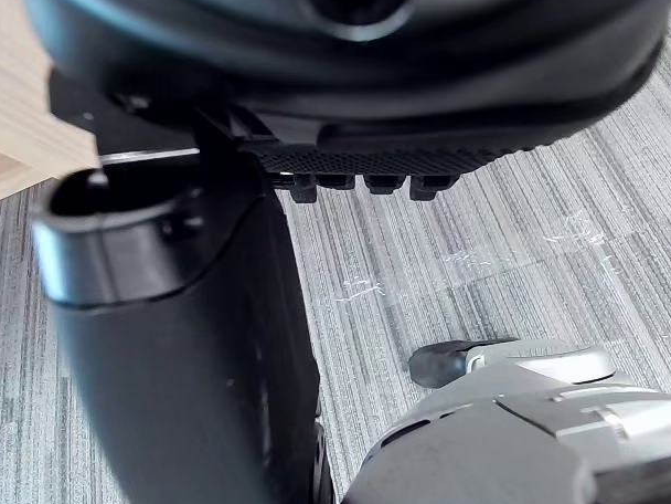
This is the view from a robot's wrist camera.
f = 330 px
Q: I'm trying to figure out if the point at (56, 9) or the point at (640, 298) is closer to the camera. Which?
A: Of the point at (56, 9) and the point at (640, 298), nearest the camera position is the point at (56, 9).
Q: Which is at less depth: the point at (488, 256) or the point at (30, 497)?
A: Of the point at (488, 256) and the point at (30, 497), the lower depth value goes to the point at (488, 256).
Q: Using depth, how far is the point at (30, 497) from the point at (628, 328)?
A: The distance separating the point at (30, 497) and the point at (628, 328) is roughly 112.3 cm.
Q: Depth to the point at (332, 270), please.
A: Looking through the camera, the point at (332, 270) is about 63.1 cm away.
Q: depth from camera for the point at (628, 328)
A: Seen from the camera, the point at (628, 328) lies at a depth of 47.9 cm.
Q: what is distance of the point at (65, 381) to the camera
A: The camera is separated from the point at (65, 381) by 70.1 cm.
Q: distance from the point at (65, 381) to the point at (56, 9)?
A: As the crow flies, the point at (65, 381) to the point at (56, 9) is 89.7 cm.
